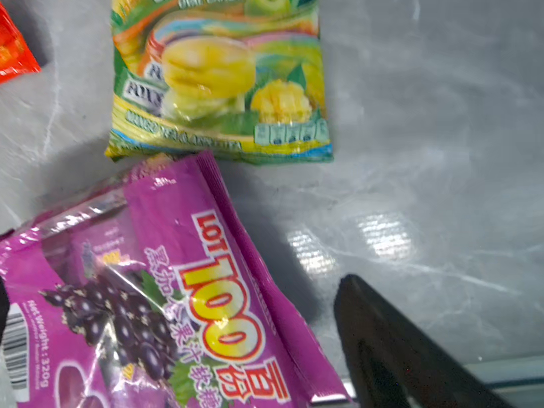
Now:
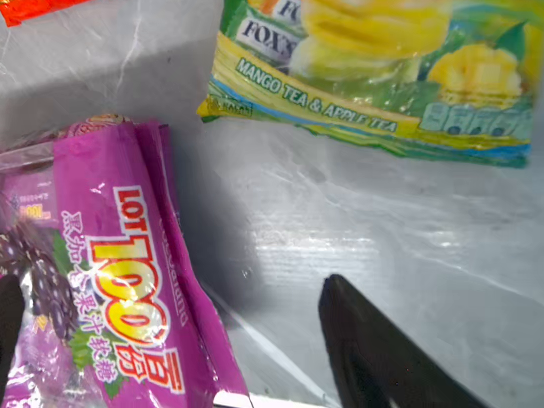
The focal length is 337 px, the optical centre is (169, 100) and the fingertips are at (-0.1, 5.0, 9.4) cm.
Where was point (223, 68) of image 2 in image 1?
[117, 119]
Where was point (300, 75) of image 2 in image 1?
[168, 117]
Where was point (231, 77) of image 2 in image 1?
[123, 125]
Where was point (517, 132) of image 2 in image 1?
[318, 136]
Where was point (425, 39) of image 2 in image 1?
[244, 81]
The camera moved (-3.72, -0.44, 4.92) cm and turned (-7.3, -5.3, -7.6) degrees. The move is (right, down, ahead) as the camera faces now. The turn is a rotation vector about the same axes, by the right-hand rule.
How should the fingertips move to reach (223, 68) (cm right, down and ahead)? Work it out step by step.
Match in image 1: (117, 119)
Lens distortion: small
Corrected for the turn = (117, 119) rotated by (7.3, 5.3, 7.6) degrees = (149, 71)
Disparity in x = 149 - 223 = -74 px
Pixels from centre = 149 - 169 = -20 px
Depth = (focal length · move right - pixels from centre · move ahead) / disparity = (337 · (-3.72) - (-20) · 4.92) / (-74) = (-1253.64 - (-98.4)) / (-74) = -1155.24 / (-74) = 15.6 cm
Right of the camera = (x - centre x) · depth / focal length = (223 - 169) · 15.6 / 337 = 2.5 cm
Down from the camera = (y - centre y) · depth / focal length = (68 - 100) · 15.6 / 337 = -1.5 cm
From the fingertips = (right, down, depth) - fingertips = (2.5, -1.5, 15.6) - (-0.1, 5.0, 9.4) = (2.6, -6.5, 6.2) cm
Is that point where the fingertips would close? no
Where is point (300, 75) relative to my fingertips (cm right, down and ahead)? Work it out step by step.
Match in image 1: (168, 117)
Lens distortion: small
Corrected for the turn = (168, 117) rotated by (7.3, 5.3, 7.6) degrees = (200, 76)
Disparity in x = 200 - 300 = -100 px
Pixels from centre = 200 - 169 = 31 px
Depth = (focal length · move right - pixels from centre · move ahead) / disparity = (337 · (-3.72) - 31 · 4.92) / (-100) = (-1253.64 - 152.52) / (-100) = -1406.16 / (-100) = 14.1 cm
Right of the camera = (x - centre x) · depth / focal length = (300 - 169) · 14.1 / 337 = 5.5 cm
Down from the camera = (y - centre y) · depth / focal length = (75 - 100) · 14.1 / 337 = -1.0 cm
From the fingertips = (right, down, depth) - fingertips = (5.5, -1.0, 14.1) - (-0.1, 5.0, 9.4) = (5.6, -6.0, 4.7) cm
Is that point where the fingertips would close? no
